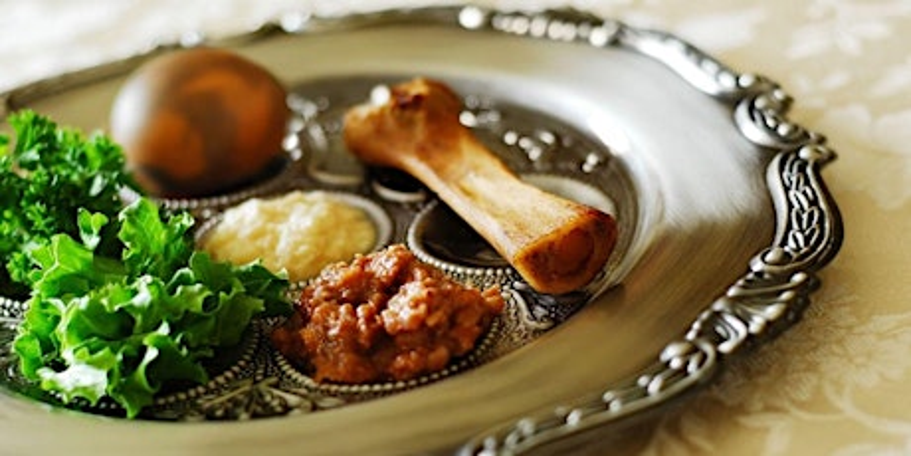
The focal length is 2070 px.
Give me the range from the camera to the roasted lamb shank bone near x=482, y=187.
63.5 centimeters.
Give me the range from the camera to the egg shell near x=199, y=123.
68.1 centimeters.
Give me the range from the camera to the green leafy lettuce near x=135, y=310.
56.3 centimeters.
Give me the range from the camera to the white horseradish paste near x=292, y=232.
64.0 centimeters.
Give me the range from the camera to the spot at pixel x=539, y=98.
71.3 centimeters.
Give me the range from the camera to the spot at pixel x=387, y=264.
58.5 centimeters.
